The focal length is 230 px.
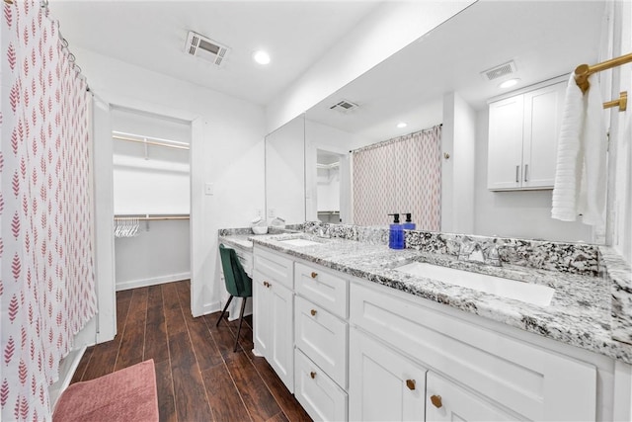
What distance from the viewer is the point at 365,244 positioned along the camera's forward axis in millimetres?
1534

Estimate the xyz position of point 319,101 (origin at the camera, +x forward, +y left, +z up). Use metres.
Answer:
(1.97, -0.03, 0.96)

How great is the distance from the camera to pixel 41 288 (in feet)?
3.34

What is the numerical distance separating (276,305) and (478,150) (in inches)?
54.1

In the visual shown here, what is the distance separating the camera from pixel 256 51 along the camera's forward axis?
1.86 m

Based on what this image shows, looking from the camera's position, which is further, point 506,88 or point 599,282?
point 506,88

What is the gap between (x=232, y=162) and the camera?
8.41ft

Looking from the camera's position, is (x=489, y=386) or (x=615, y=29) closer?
(x=489, y=386)

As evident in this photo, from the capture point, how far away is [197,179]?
7.65 feet

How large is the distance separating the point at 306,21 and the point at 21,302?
201 centimetres

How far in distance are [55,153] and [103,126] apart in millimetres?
895

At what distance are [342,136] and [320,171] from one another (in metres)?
0.39

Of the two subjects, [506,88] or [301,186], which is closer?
[506,88]

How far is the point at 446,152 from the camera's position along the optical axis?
1.18 m

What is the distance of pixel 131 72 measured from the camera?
80.0 inches

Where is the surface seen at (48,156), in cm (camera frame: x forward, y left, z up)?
(114, 136, 28)

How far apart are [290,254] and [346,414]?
2.45 ft

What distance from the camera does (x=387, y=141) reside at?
151 centimetres

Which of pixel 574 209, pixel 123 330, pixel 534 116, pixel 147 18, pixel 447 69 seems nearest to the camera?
pixel 574 209

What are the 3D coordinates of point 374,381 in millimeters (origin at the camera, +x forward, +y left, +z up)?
(833, -217, -631)

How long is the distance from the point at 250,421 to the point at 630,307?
4.98ft

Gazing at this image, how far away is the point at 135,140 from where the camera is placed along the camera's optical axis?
2955 mm

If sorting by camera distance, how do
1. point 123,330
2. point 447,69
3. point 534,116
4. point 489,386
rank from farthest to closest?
point 123,330 → point 447,69 → point 534,116 → point 489,386
